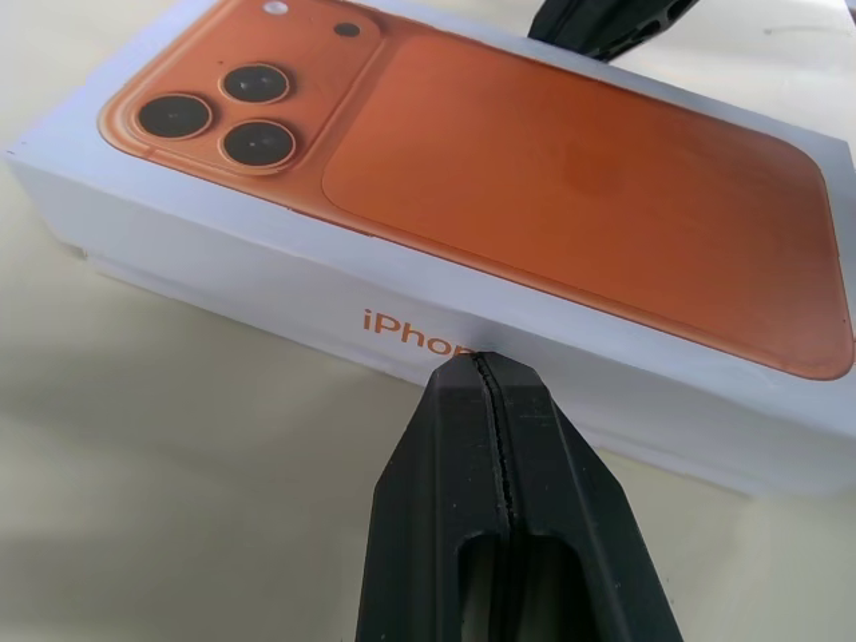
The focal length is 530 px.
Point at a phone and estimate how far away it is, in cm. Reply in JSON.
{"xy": [518, 170], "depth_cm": 10.6}
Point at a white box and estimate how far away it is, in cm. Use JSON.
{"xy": [676, 404], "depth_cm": 9.2}
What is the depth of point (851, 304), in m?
0.102
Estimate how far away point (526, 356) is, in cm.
9.2
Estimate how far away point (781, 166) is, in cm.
12.4
